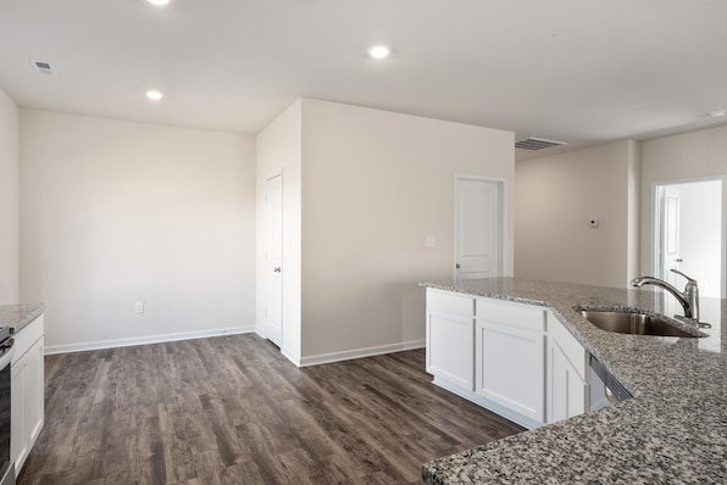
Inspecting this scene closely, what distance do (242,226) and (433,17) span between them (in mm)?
3694

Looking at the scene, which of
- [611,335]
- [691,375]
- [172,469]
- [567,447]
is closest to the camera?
[567,447]

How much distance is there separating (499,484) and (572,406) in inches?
63.9

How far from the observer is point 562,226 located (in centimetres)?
680

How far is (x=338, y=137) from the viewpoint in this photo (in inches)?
169

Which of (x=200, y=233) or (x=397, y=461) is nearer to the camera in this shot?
(x=397, y=461)

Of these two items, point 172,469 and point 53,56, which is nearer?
point 172,469

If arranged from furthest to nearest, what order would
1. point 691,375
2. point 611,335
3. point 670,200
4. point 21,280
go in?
point 670,200, point 21,280, point 611,335, point 691,375

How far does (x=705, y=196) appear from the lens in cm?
650

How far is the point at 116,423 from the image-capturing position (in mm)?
2821

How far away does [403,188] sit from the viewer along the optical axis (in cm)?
468

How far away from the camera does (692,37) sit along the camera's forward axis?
2.95 meters

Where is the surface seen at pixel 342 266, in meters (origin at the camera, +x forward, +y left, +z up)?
(4.32, 0.22, -0.24)

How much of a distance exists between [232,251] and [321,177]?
1943mm

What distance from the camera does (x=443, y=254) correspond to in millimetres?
4970

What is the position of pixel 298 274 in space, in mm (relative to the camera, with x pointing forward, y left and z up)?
(4145, 641, -317)

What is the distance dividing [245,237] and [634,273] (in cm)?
532

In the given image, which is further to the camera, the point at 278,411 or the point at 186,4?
the point at 278,411

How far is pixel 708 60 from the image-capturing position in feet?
11.0

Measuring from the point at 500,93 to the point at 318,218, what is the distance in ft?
6.81

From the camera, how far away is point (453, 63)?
3349 mm

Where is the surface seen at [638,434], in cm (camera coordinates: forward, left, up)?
(84, -53, -37)

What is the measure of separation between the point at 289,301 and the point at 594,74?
3.42 meters
